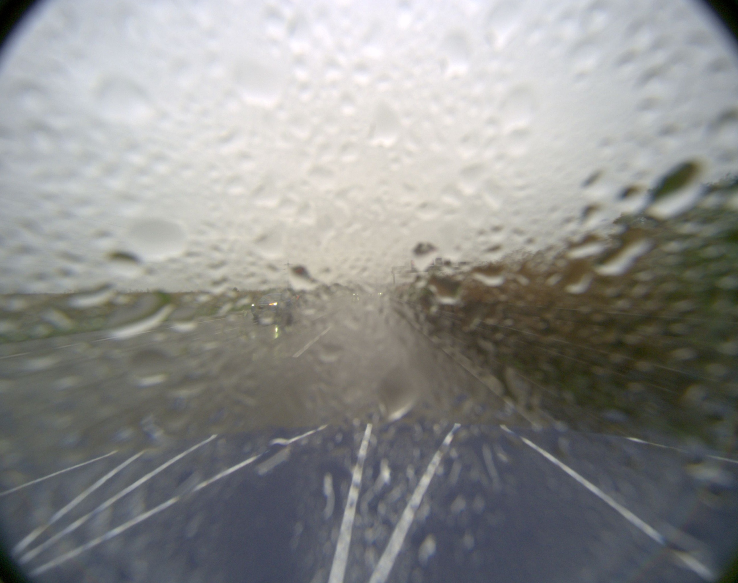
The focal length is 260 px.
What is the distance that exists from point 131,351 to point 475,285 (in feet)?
35.9

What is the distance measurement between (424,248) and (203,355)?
184ft

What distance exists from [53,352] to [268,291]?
40033 mm

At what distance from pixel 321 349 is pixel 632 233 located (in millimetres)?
34049

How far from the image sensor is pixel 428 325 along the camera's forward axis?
11342mm

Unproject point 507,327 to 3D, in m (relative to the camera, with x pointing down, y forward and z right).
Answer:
(0.89, 7.03, 3.71)

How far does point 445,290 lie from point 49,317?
2137 centimetres

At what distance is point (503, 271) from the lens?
23.5 ft

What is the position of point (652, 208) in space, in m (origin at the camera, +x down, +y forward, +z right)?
(-8.30, 25.12, 27.33)

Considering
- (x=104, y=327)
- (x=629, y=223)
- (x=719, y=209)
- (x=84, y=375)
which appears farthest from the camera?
(x=629, y=223)

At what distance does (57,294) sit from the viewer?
20.4 meters

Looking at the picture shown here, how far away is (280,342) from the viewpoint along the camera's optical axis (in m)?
9.00

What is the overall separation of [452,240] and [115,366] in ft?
196

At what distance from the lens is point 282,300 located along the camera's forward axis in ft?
62.4

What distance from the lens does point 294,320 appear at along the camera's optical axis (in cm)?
1601

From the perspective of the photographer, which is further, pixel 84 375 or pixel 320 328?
pixel 320 328

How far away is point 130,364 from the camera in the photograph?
652 cm

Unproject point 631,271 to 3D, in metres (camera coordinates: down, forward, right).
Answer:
(-0.30, 3.36, 3.39)

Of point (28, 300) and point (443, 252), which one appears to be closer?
point (28, 300)

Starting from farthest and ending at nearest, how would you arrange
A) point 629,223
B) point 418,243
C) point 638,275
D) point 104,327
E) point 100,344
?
point 418,243 > point 629,223 > point 104,327 > point 100,344 > point 638,275

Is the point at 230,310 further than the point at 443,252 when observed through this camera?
No

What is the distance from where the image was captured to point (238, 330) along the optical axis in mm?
11995

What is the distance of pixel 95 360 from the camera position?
23.5ft
